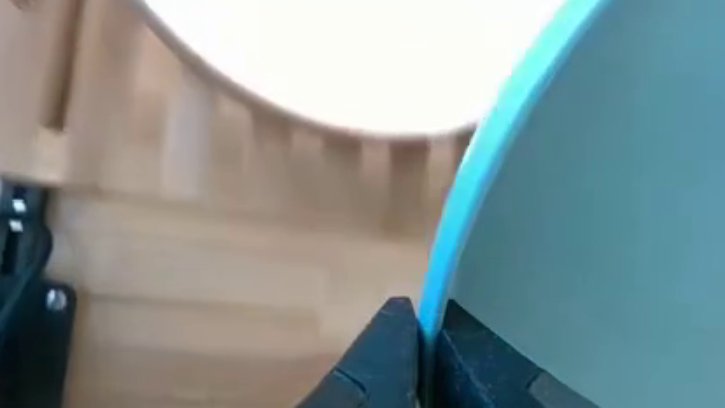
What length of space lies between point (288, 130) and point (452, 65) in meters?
0.064

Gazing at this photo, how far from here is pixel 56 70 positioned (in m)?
0.182

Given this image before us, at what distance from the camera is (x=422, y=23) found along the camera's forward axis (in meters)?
0.208

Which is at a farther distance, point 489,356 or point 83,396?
point 83,396

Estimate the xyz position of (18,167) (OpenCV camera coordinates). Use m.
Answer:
(-0.106, -0.011, 0.177)

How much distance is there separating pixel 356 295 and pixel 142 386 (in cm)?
14.7

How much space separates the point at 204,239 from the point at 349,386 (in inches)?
12.13

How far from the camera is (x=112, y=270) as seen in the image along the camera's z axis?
0.341 metres

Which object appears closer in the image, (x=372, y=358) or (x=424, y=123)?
(x=372, y=358)

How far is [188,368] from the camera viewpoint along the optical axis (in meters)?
0.354

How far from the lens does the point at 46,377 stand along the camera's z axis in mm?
306

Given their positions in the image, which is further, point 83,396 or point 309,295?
point 309,295

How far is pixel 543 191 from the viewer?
0.344ft

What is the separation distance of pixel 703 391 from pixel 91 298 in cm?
31.7

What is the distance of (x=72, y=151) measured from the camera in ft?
0.600

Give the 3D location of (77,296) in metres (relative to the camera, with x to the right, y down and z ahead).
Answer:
(-0.167, 0.055, 0.334)

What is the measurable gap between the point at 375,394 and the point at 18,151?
16.0 cm

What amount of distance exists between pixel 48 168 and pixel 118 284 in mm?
179

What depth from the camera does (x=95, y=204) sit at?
0.340 m

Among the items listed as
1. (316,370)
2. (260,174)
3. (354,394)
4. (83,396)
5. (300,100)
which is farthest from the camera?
(316,370)

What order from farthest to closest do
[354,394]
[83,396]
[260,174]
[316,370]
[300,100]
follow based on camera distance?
1. [316,370]
2. [83,396]
3. [260,174]
4. [300,100]
5. [354,394]

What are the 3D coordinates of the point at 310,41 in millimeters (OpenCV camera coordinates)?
(-17, -53, 188)

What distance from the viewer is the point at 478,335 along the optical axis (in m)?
0.087
